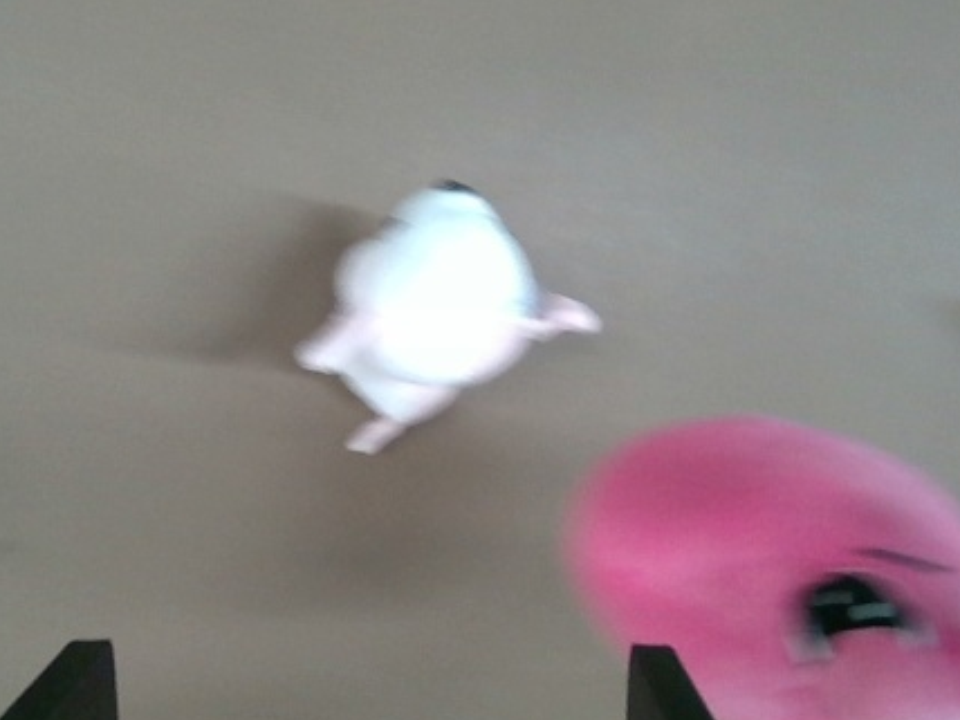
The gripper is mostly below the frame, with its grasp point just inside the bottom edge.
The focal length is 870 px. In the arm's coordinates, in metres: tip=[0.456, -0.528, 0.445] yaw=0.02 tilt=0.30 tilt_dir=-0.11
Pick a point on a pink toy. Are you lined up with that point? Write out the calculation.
Pink toy: at (835, 604)
Going straight down, the gripper lands at: (218, 381)
Offset right in the picture: about 0.232 m
Offset up in the picture: about -0.067 m
Picture right, in the arm's axes = (cos(yaw), sin(yaw)) = (cos(0.02), sin(0.02)) = (1.000, 0.020)
Picture up, in the arm's axes = (-sin(yaw), cos(yaw)) = (-0.020, 1.000)
Move = offset right * picture right + offset up * picture up = 0.232 * (1.000, 0.020) + (-0.067) * (-0.020, 1.000) = (0.233, -0.062) m
Goal = tip + move = (0.456, -0.528) + (0.233, -0.062) = (0.689, -0.590) m
Distance to move = sqrt(0.233^2 + (-0.062)^2) = 0.241 m
Lined up (within 0.02 m)? 0.241 >= 0.02, so no
